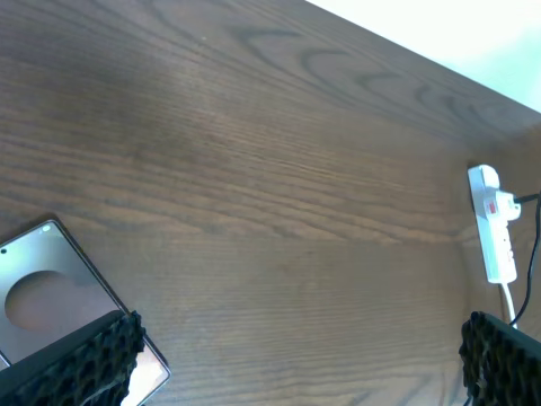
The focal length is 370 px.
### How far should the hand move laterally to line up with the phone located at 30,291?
For the phone located at 30,291: 204 millimeters left.

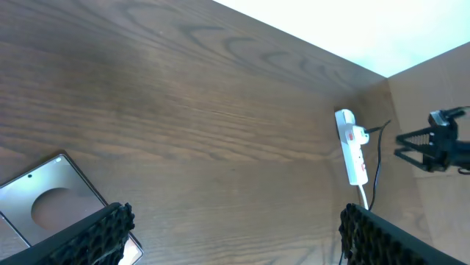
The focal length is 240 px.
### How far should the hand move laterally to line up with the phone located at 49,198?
For the phone located at 49,198: 213 millimeters left.

